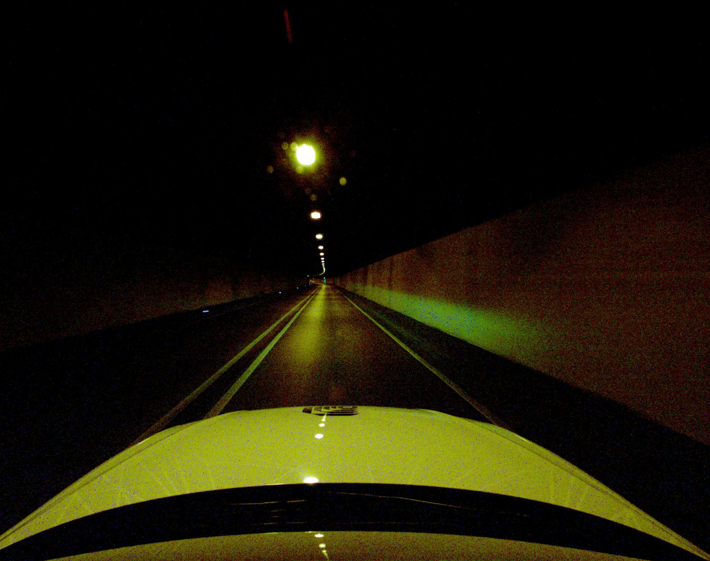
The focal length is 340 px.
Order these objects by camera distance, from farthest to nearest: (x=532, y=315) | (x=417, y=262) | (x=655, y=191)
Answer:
1. (x=417, y=262)
2. (x=532, y=315)
3. (x=655, y=191)

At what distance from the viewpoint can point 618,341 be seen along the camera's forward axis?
13.1 ft

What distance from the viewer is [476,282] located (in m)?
7.53

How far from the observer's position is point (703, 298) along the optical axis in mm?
3172

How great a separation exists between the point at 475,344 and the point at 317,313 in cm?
977

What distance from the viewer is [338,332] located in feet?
34.3

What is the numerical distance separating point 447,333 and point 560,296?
4315mm

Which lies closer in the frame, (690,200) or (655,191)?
(690,200)

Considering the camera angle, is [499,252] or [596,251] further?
[499,252]

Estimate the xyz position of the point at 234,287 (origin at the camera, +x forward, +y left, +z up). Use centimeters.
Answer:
(2266, 835, -47)

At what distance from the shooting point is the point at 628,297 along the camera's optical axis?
12.8ft

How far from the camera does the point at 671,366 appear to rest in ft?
11.3

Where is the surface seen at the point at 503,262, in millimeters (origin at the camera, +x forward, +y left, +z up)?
(6418, -2665, 327)

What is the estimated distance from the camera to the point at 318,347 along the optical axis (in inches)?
313

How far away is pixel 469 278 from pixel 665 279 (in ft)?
14.3

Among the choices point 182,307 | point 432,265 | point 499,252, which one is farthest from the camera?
point 182,307

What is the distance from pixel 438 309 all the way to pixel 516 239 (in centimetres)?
422

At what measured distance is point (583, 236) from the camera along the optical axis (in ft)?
14.9

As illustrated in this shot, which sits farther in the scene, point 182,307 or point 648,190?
point 182,307

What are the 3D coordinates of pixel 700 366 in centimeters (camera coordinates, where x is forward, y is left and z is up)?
(319, -293, -73)

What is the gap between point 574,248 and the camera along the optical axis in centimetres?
467

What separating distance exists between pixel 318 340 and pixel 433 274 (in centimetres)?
409

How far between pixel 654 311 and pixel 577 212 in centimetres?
158
